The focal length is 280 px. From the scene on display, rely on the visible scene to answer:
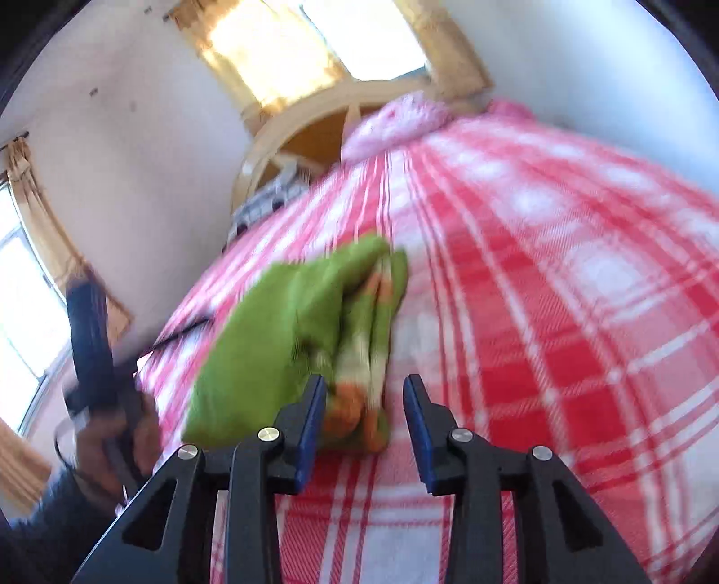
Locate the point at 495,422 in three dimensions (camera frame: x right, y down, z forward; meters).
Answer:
(0.071, 0.060, 0.126)

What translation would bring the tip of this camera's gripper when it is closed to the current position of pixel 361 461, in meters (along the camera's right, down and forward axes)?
(-0.002, 0.055, 0.020)

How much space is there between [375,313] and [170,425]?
339 mm

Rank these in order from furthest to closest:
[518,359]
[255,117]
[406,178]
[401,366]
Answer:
[255,117] > [406,178] > [401,366] > [518,359]

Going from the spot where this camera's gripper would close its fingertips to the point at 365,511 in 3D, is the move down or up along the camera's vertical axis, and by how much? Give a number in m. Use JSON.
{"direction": "down", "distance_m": 0.072}

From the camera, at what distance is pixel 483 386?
0.486ft

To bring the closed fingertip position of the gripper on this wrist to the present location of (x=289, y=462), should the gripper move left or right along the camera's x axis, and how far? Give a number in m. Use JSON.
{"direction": "left", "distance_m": 0.023}

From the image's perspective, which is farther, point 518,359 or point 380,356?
point 380,356

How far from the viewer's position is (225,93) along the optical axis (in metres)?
1.26

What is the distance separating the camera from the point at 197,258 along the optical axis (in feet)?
5.87

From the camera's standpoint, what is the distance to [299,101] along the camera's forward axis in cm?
128.9

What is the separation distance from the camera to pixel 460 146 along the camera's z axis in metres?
0.62

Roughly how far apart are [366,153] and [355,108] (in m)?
0.49

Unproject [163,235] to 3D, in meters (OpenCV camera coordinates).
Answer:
(-1.468, -0.548, 1.597)

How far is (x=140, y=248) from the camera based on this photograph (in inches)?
58.34

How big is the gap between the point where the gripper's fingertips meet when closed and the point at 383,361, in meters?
0.07

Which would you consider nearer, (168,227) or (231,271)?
(231,271)

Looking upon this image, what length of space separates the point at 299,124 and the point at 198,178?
0.83 meters

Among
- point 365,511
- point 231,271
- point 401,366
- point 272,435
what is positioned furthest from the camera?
point 231,271

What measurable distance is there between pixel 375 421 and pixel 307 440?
81mm

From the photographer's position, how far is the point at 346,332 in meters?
0.22

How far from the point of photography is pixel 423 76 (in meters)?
1.21

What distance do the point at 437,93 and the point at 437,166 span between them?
1156 mm

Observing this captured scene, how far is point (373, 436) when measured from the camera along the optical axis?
0.15m

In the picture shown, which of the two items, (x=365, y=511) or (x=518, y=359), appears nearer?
(x=365, y=511)

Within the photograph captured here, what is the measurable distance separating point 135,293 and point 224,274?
119.9 centimetres

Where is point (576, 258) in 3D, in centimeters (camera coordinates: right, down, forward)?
(17.5, -4.2, 17.4)
